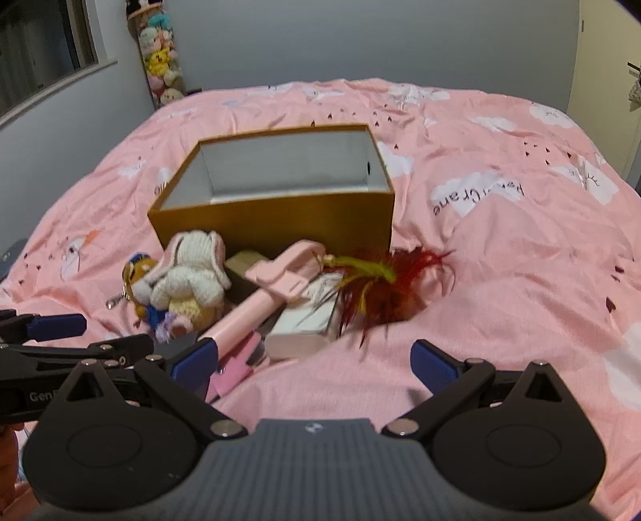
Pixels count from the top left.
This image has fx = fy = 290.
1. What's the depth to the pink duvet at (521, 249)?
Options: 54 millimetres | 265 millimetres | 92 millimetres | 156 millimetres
265 millimetres
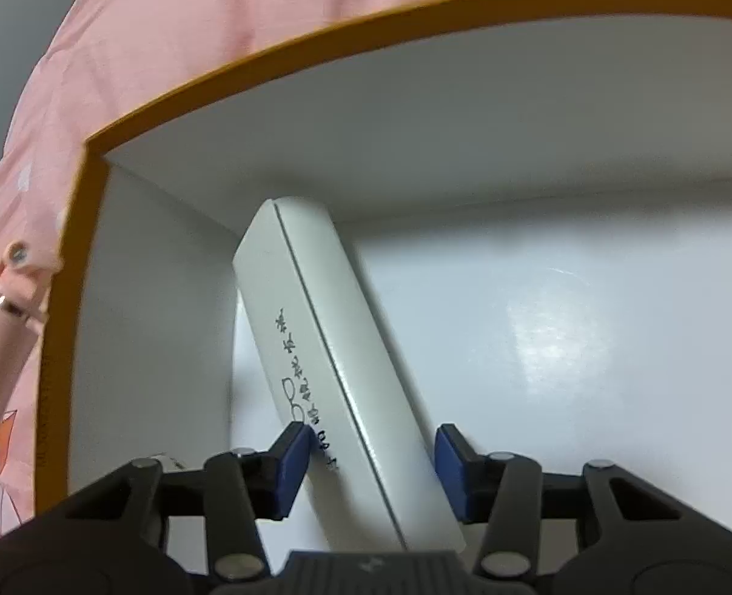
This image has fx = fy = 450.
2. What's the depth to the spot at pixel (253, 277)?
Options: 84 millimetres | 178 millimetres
178 millimetres
